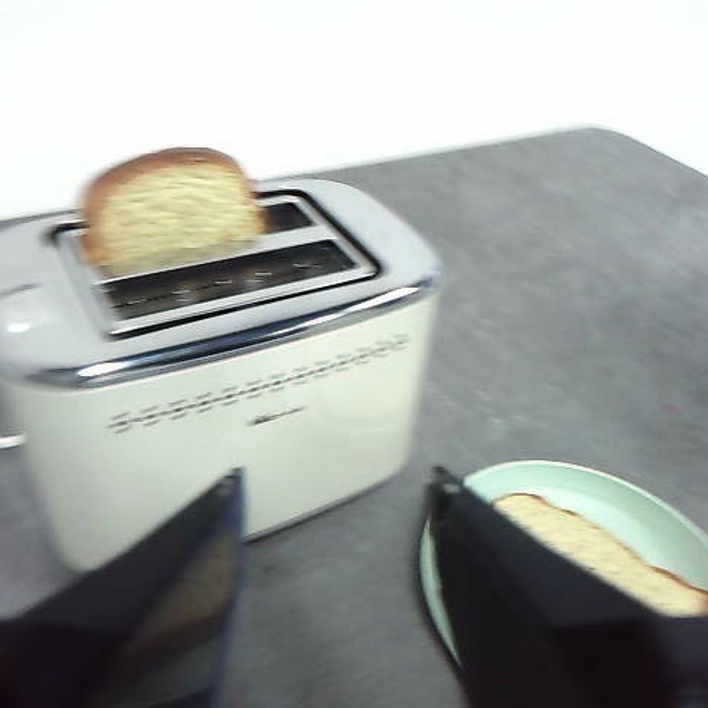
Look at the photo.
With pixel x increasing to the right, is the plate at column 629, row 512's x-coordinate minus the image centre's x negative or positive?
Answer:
Positive
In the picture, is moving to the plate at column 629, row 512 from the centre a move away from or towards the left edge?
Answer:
Away from
